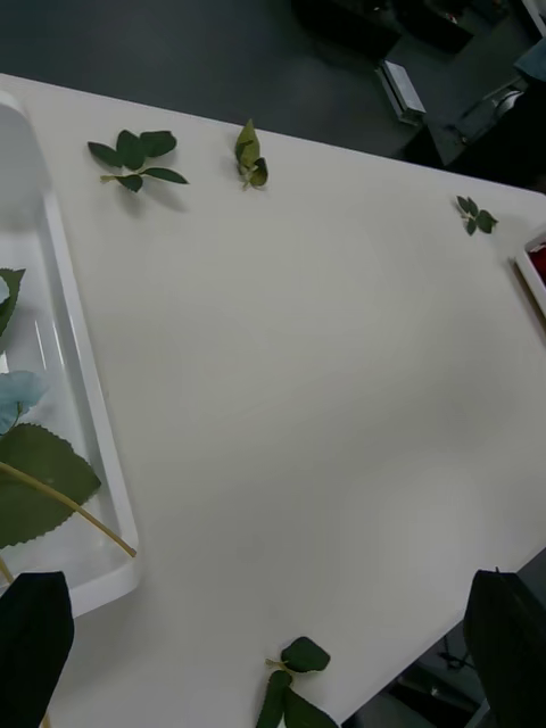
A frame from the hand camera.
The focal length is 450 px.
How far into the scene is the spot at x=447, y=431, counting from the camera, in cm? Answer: 65
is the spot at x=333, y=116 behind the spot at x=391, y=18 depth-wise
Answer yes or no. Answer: no
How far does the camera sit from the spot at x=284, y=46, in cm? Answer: 233
